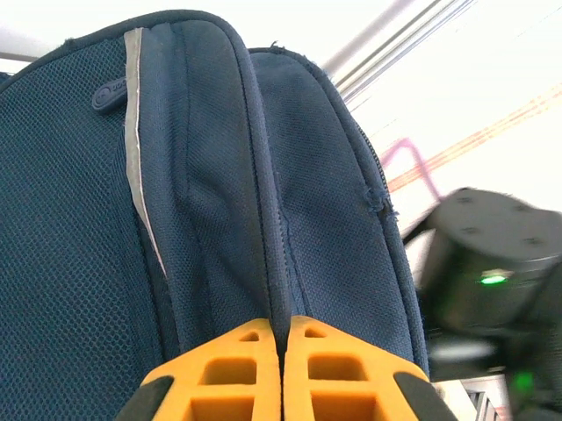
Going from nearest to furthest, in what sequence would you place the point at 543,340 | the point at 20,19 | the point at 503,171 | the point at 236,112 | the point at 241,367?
the point at 241,367
the point at 236,112
the point at 543,340
the point at 20,19
the point at 503,171

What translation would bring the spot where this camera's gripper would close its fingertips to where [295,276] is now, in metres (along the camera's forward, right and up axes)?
(0.020, 0.005, 0.012)

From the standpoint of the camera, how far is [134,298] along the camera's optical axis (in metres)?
0.115

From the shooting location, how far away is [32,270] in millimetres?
124

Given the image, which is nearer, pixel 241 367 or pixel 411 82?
pixel 241 367

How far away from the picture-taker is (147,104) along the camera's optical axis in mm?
128

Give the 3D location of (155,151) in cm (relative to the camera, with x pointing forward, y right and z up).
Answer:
(12.4, -4.4, 2.1)

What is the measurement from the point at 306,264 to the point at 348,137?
47 millimetres

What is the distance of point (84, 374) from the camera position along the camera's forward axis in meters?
0.111

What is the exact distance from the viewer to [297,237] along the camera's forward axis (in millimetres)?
121

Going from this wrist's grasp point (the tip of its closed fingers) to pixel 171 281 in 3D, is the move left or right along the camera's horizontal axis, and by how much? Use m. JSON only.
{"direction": "left", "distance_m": 0.035}

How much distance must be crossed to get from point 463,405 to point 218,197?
0.746m

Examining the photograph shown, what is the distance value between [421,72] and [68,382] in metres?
0.728

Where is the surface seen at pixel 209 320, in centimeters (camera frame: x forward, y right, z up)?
(11.2, -2.2, -3.7)

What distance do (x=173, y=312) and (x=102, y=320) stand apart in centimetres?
2.7

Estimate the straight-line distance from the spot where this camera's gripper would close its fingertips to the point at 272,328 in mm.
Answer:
12

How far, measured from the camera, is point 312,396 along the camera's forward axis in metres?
0.058

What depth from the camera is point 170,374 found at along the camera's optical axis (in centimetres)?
6.5

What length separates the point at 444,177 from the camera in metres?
0.675

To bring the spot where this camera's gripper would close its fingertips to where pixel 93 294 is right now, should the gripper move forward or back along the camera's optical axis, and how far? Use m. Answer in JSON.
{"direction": "forward", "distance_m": 0.024}

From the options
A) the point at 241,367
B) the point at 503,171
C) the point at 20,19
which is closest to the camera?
the point at 241,367

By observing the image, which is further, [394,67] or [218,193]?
[394,67]

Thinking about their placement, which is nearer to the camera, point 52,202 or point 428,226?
point 52,202

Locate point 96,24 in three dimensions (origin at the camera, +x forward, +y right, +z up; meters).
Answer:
(0.387, -0.207, 0.211)

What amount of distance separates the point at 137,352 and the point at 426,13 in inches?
28.90

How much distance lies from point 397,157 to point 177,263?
68.4 centimetres

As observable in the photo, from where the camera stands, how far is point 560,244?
157 millimetres
